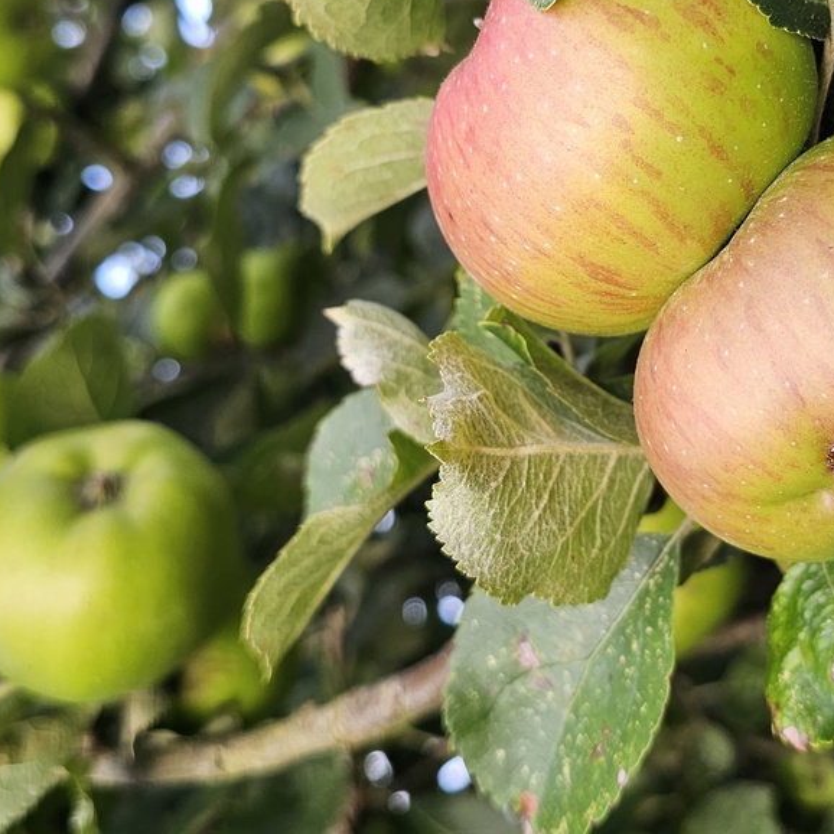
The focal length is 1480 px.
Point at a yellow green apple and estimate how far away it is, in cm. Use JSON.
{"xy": [613, 127], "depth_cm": 24.4}
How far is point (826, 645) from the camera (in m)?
0.275
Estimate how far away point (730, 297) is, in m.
0.247
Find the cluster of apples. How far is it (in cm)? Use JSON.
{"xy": [778, 271], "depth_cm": 24.3}
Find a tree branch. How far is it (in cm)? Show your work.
Position in the image: (292, 733)
Edge pixels: (90, 779), (445, 684)
Size in pixels = sqrt((445 - 90)^2 + (779 - 684)^2) = 367 px
Real size: about 10.9 cm
Depth = focal length * real size / size in pixels = 1480 * 10.9 / 367 = 44.0 cm
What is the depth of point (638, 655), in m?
0.306
